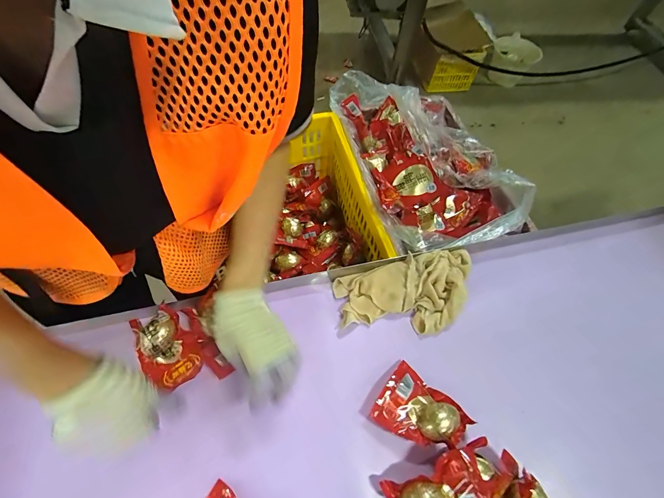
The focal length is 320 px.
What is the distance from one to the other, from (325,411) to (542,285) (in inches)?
26.88

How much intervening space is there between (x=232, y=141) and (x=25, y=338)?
265 mm

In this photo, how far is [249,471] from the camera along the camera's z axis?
0.417 meters

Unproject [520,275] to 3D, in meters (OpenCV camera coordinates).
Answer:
(0.512, 0.071, 0.862)

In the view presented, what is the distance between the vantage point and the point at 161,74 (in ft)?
0.648

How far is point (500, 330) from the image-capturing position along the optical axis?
3.055ft

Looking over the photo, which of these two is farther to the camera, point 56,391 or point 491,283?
point 491,283

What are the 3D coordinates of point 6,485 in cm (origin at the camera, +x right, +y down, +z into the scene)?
(-39.2, 28.5, 38.1)

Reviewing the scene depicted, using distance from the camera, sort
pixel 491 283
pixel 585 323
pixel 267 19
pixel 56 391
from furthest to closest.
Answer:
pixel 491 283
pixel 585 323
pixel 56 391
pixel 267 19

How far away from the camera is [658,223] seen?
61.5 centimetres

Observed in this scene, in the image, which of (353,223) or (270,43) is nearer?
(270,43)

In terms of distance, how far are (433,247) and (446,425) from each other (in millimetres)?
287

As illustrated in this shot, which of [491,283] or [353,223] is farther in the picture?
[491,283]

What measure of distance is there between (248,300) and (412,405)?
264mm

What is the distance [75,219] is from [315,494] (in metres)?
0.412

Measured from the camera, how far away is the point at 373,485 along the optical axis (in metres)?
0.401

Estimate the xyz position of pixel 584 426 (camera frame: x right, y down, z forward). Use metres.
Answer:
(0.616, 0.432, 0.774)

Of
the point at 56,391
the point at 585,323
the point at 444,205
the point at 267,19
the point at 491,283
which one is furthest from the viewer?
the point at 491,283

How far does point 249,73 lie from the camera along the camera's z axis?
7.75 inches

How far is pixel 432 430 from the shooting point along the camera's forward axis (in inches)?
16.06

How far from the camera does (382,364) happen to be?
0.482 m

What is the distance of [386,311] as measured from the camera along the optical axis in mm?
506

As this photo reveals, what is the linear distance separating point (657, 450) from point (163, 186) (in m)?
1.020
